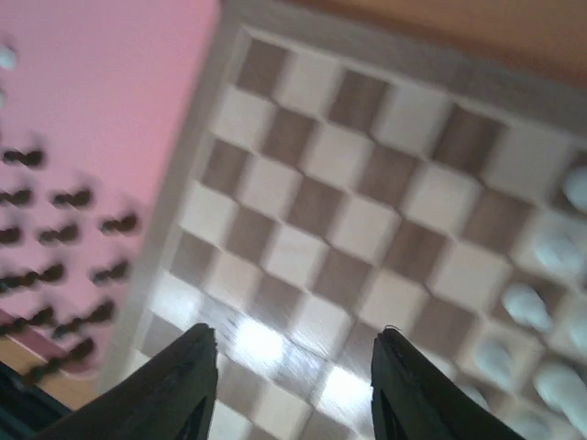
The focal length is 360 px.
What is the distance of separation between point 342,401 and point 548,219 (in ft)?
0.47

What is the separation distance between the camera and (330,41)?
193mm

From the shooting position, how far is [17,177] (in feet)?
0.94

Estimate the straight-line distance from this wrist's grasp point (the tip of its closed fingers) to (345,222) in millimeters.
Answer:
109

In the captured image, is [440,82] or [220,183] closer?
[440,82]

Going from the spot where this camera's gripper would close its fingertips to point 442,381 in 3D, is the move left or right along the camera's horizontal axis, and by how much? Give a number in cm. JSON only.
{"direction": "right", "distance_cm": 2.5}

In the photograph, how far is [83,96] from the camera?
0.27 m

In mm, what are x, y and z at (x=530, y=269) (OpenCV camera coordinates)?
(116, 24, 174)

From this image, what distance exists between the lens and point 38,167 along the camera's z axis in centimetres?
28.1

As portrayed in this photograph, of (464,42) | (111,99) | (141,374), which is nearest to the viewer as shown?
(141,374)

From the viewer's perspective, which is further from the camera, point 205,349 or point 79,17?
point 79,17

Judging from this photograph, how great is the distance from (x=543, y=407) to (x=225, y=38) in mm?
262

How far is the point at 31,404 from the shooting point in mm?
295

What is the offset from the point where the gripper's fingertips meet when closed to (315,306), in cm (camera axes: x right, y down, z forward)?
(1.1, 1.6, 10.9)

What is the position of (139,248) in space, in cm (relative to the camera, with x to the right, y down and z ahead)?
(-10.1, 1.9, 23.5)

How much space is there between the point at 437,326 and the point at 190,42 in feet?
0.76

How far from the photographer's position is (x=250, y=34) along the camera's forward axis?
206 millimetres

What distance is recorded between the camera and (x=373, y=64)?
0.615ft

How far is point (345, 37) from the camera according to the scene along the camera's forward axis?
0.625 feet

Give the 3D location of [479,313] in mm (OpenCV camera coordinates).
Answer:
(94, 48, 182)

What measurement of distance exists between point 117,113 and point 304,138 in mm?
149

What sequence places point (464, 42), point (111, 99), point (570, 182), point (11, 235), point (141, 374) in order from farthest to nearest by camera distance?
point (11, 235) → point (111, 99) → point (464, 42) → point (570, 182) → point (141, 374)

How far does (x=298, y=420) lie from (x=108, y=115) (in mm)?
244

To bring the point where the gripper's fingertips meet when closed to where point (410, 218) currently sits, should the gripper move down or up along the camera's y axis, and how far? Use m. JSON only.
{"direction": "up", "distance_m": 0.034}

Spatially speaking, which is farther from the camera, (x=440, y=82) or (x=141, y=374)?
(x=440, y=82)

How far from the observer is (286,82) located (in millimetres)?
201

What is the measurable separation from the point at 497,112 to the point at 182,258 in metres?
0.19
